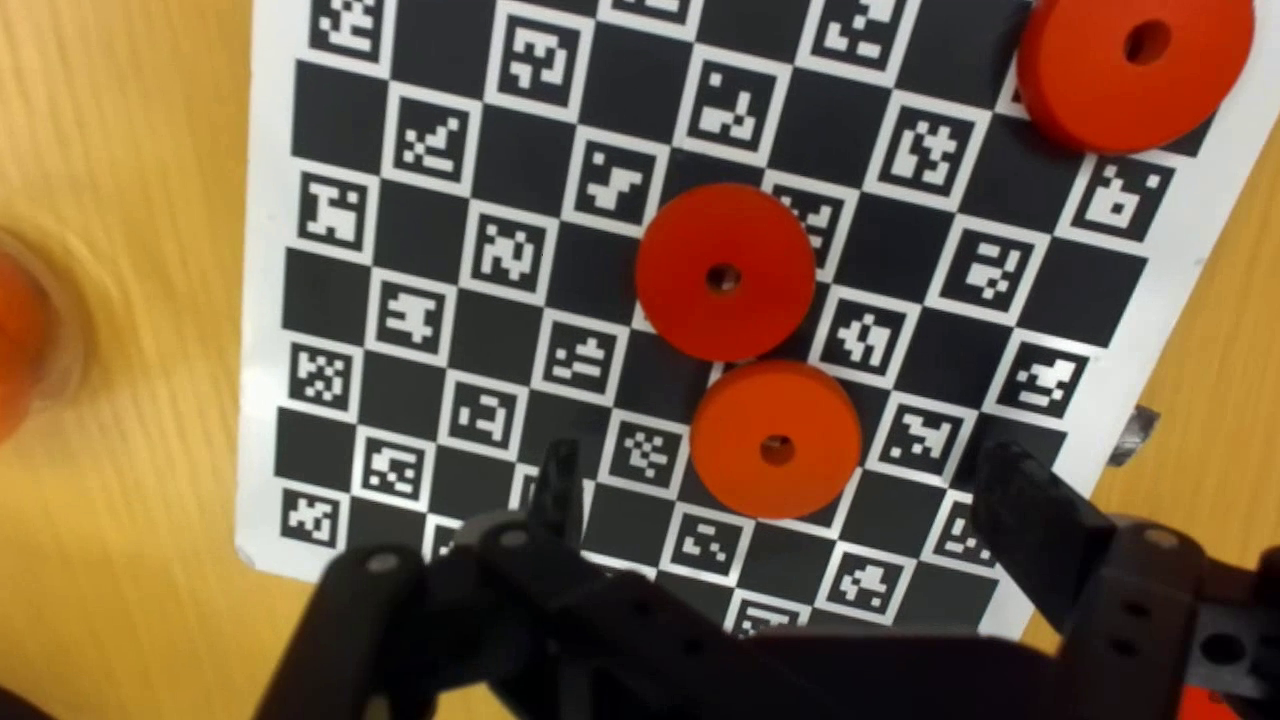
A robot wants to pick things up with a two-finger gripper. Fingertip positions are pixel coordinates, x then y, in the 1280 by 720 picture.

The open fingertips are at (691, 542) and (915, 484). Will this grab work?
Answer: No

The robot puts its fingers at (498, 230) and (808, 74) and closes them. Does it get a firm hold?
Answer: No

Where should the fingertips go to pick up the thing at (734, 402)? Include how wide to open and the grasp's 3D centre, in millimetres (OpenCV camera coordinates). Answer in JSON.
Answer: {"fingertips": [[634, 384], [874, 316]], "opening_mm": 54, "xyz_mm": [24, -3, 161]}

